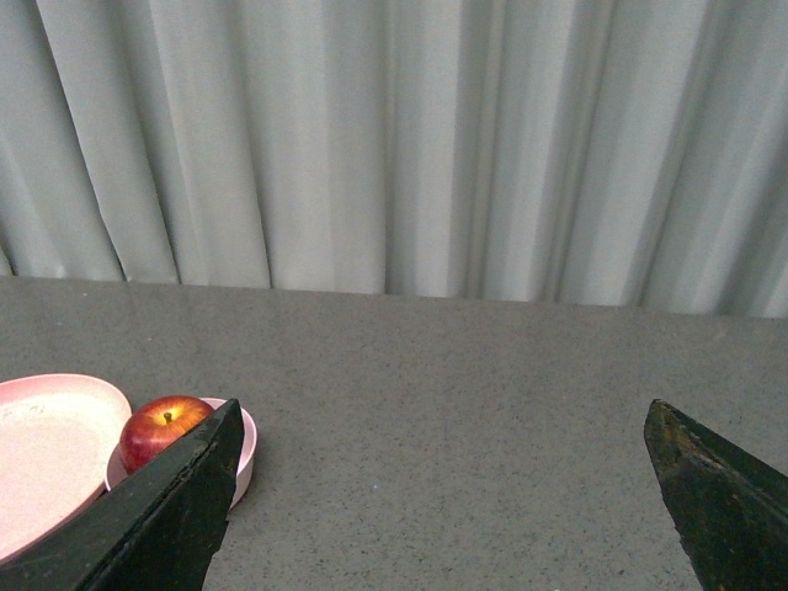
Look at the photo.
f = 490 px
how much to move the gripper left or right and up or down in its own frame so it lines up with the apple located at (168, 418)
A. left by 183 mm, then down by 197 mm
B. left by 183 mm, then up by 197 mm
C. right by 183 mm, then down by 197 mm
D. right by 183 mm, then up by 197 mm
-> A. left by 183 mm, then down by 197 mm
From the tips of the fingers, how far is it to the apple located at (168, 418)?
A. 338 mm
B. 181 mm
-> A. 338 mm
